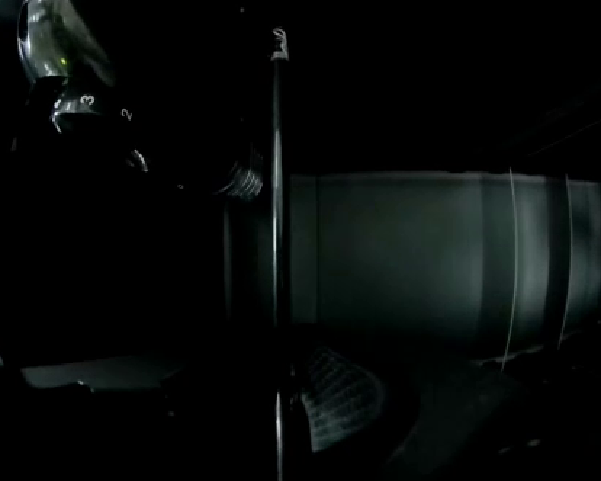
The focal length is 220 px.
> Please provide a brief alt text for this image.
Dim view of a thin upright rod
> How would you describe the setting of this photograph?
It is a very dark setting in which most of the surroundings cannot be made out.
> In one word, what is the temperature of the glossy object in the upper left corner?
Unknown
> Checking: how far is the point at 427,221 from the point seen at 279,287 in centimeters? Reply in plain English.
24.5 cm or so.
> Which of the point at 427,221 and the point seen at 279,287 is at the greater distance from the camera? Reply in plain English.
Probably the point at 427,221.
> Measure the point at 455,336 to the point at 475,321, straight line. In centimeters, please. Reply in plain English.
Somewhere around 3.6 cm.
